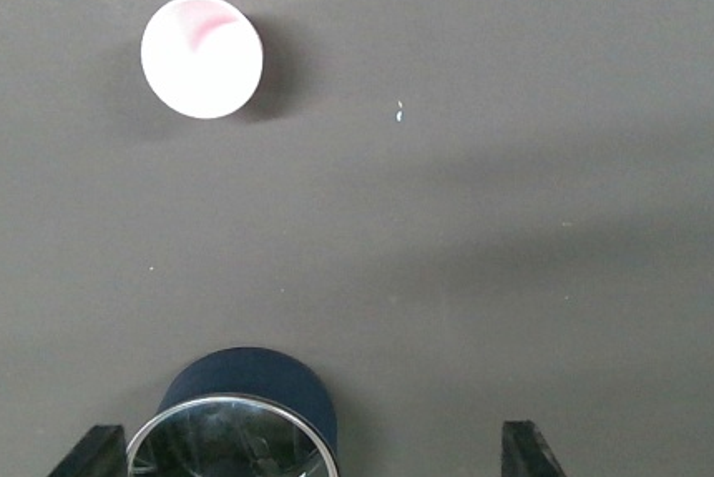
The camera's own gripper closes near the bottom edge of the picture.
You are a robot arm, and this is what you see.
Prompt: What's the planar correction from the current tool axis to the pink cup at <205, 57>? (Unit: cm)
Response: 10.0 centimeters to the left, then 15.3 centimeters up

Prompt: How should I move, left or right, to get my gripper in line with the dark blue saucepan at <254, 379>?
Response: left

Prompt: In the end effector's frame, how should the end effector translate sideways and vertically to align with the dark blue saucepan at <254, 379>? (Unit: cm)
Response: 7.1 centimeters to the left, then 9.2 centimeters down

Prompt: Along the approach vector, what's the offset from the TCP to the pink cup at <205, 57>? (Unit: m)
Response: 0.313 meters

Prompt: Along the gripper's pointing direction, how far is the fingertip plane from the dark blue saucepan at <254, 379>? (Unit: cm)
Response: 33.6 centimeters

